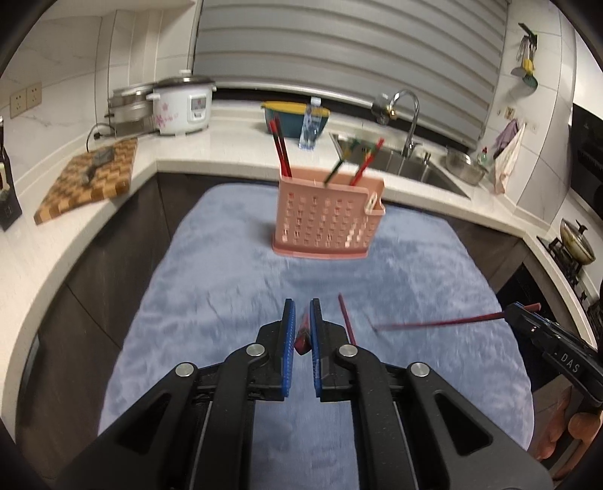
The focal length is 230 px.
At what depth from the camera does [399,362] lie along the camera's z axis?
27.5 centimetres

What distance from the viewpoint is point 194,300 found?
30.4cm

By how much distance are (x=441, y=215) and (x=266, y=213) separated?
22.74 inches

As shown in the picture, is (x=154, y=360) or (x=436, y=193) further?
(x=436, y=193)

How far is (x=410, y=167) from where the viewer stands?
1023mm

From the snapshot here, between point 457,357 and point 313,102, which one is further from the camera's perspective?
point 313,102

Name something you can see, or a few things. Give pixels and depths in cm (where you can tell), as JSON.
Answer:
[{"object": "checkered cutting board", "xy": [114, 178], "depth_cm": 38.6}, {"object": "water bottle", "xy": [312, 124]}, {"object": "blue bowl", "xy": [292, 118], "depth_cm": 72.8}, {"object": "pink perforated utensil holder", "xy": [326, 218], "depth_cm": 36.7}, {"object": "red chopstick", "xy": [302, 335]}, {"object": "rice cooker", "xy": [182, 105], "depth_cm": 62.5}]

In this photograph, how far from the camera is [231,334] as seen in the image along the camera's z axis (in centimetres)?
27.6

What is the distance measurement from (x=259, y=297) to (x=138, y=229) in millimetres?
460

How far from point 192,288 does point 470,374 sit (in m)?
0.464

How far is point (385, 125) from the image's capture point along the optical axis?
3.550 ft

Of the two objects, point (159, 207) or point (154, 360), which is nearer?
point (154, 360)

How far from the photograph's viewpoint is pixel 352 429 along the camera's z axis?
0.658ft

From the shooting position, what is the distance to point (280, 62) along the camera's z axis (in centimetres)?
84.0

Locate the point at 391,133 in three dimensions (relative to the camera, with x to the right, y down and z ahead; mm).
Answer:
(465, -581, 1045)

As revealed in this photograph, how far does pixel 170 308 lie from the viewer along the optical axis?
11.24 inches

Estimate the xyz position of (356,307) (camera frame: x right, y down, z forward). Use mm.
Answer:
(84, 96, 342)

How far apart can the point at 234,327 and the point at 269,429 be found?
0.141 metres
